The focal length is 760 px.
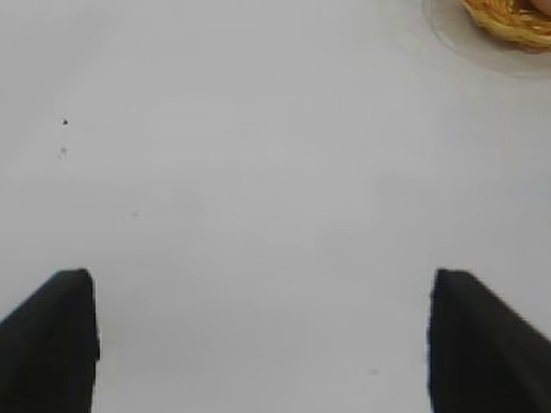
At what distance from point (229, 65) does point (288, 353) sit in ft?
0.51

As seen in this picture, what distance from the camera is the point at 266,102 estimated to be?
1.226ft

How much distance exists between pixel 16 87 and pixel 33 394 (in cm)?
30.8

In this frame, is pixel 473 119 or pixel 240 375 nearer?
pixel 240 375

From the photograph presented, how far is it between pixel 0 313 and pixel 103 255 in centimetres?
4.6

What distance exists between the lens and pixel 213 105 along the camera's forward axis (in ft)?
1.22

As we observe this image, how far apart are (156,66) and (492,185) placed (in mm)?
176

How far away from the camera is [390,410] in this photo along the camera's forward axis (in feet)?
0.97

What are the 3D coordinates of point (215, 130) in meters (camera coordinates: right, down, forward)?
(-0.029, -0.037, 0.363)

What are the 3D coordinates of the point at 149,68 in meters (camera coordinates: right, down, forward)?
(-0.065, -0.071, 0.384)

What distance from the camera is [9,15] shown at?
402 millimetres

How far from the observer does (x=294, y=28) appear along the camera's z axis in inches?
15.90

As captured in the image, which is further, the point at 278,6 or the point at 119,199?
the point at 278,6

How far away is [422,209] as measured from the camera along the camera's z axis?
34.3 centimetres

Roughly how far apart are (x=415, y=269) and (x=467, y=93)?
107 mm

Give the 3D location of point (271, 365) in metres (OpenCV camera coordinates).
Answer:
(-0.002, 0.062, 0.303)

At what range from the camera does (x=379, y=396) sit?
0.979ft

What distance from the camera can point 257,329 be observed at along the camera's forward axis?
1.018ft

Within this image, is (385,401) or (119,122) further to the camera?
(119,122)

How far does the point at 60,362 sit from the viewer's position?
104 millimetres

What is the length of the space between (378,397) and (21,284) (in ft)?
0.50
